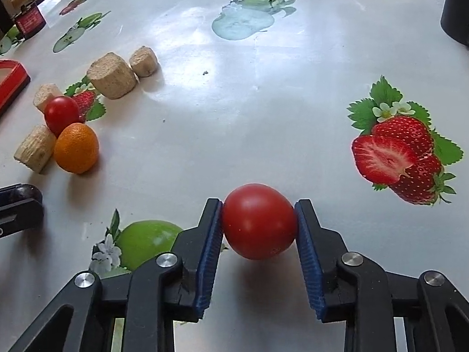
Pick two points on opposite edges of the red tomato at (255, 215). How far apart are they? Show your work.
Physical span: about 3.1 cm
Opposite edges: (245, 184), (270, 256)
Span in the image = sqrt((270 - 245)^2 + (256 - 184)^2) = 76 px
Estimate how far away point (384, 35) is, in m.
0.220
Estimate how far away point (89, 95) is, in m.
0.226
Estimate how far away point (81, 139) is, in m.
0.159
